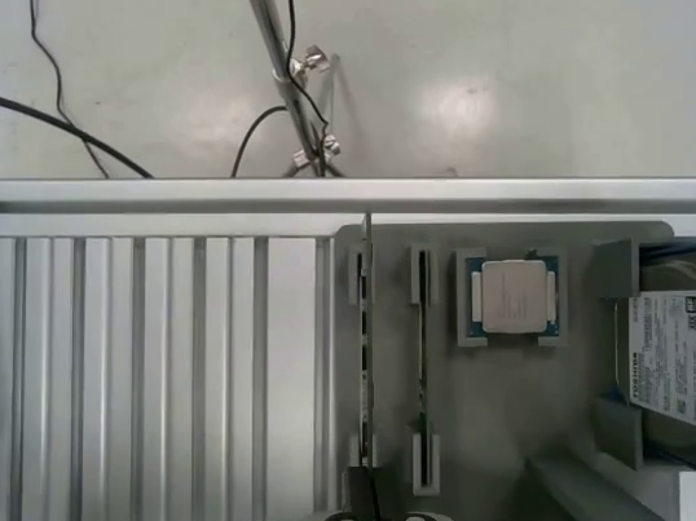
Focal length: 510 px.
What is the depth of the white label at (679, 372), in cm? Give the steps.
True size: about 6.0 cm
Opposite edges: (679, 292), (679, 419)
Size in pixels = 419 - 292 = 127 px
Distance = focal length * true size / size in pixels = 510 * 6.0 / 127 = 24.1 cm
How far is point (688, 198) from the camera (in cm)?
31.5
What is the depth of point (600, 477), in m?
0.277
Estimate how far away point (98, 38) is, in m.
1.219
